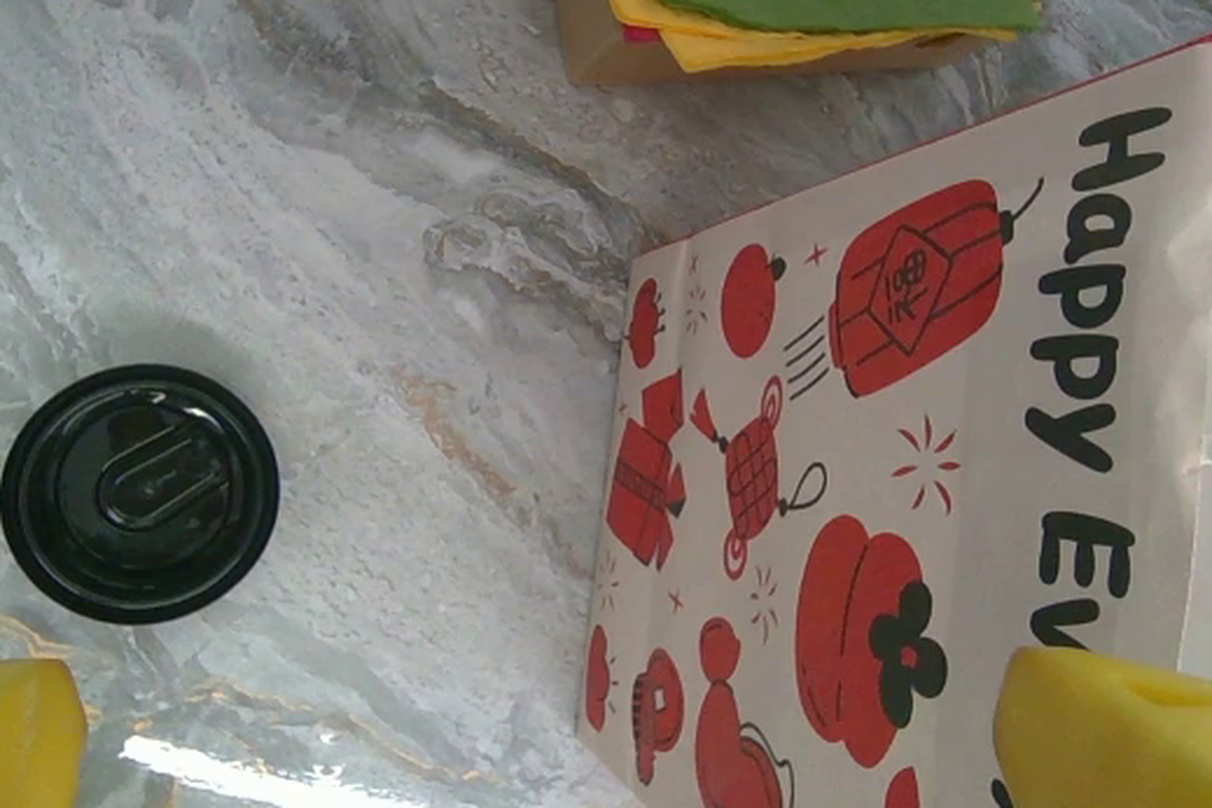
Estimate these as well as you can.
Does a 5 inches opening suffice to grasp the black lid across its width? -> Yep
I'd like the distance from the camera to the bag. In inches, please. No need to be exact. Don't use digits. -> Eight inches
